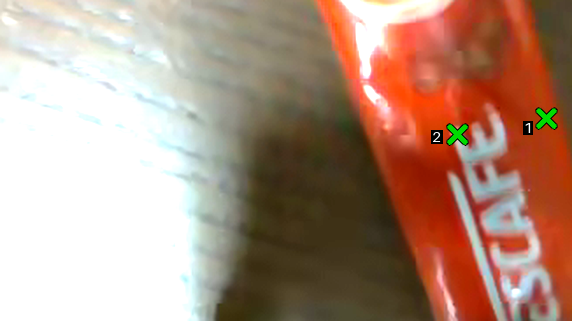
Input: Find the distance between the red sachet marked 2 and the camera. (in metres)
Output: 0.085 m
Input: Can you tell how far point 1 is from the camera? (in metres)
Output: 0.087 m
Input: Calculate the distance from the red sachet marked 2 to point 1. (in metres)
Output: 0.016 m
